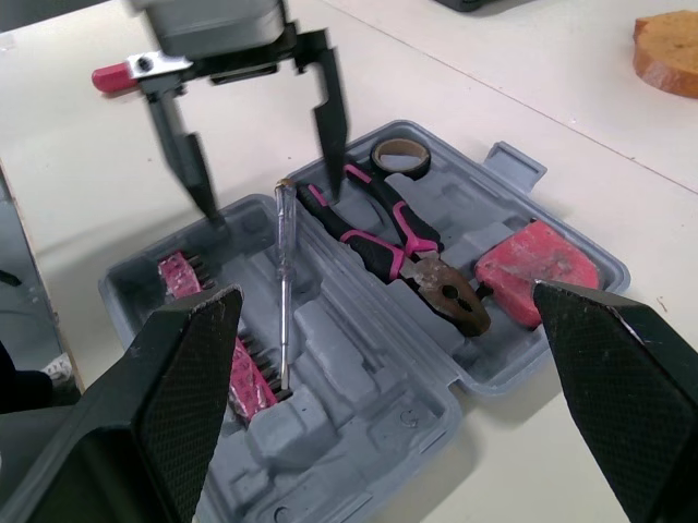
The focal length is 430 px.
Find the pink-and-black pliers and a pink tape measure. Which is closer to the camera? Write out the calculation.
Pink-and-black pliers: at (397, 246), depth ≈ 26.3 cm
Pink tape measure: at (534, 259), depth ≈ 23.7 cm
Compare the depths: 23.7 < 26.3
Answer: pink tape measure
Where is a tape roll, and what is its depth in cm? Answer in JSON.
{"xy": [399, 158], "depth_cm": 31.8}
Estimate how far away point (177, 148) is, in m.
0.207
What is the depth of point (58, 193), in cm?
34.6
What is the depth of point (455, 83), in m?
0.391
